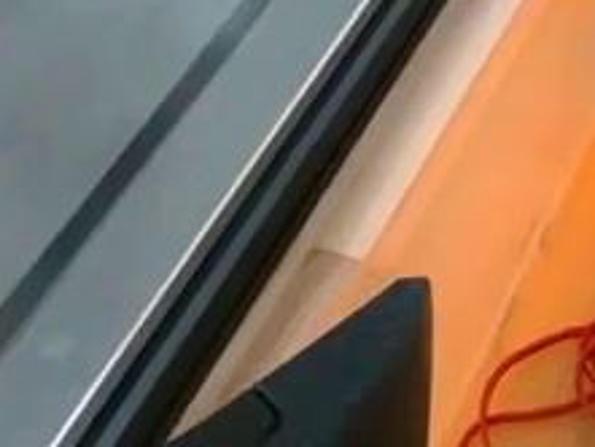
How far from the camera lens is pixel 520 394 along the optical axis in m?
0.252

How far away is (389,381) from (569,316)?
0.640ft

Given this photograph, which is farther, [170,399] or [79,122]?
[79,122]

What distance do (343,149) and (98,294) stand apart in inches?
53.82

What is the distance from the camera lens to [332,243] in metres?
0.316

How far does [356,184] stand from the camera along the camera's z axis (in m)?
0.328

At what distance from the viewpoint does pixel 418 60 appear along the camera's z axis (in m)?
0.355

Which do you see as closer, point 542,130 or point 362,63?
point 542,130

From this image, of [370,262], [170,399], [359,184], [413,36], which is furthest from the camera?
[413,36]

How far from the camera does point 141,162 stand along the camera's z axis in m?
1.815

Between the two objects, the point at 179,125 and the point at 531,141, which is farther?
the point at 179,125

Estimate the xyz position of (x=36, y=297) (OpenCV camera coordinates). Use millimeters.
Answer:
(-449, 128, 1709)

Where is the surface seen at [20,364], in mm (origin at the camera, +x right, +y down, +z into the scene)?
(-449, 234, 1624)

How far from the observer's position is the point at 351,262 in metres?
0.307

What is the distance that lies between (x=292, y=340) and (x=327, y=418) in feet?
0.749

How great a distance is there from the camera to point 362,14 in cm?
36.3

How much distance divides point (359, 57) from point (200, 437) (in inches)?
11.41

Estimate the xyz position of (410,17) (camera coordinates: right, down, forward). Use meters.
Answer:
(0.047, -0.085, 0.357)

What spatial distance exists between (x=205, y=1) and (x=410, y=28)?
177.8cm

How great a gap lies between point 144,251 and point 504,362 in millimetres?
1446

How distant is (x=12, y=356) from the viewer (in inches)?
64.81

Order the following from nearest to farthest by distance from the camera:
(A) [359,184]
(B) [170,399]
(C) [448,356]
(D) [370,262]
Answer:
(D) [370,262] → (C) [448,356] → (B) [170,399] → (A) [359,184]

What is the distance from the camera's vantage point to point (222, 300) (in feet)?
1.007
